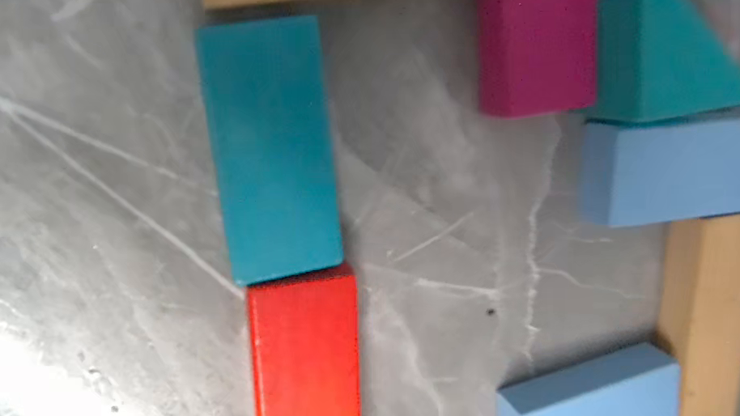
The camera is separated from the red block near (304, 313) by 0.145 m.
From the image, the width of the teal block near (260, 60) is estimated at 0.029 m.
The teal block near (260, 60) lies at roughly 0.129 m from the camera.
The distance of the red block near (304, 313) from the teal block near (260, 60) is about 0.062 m.
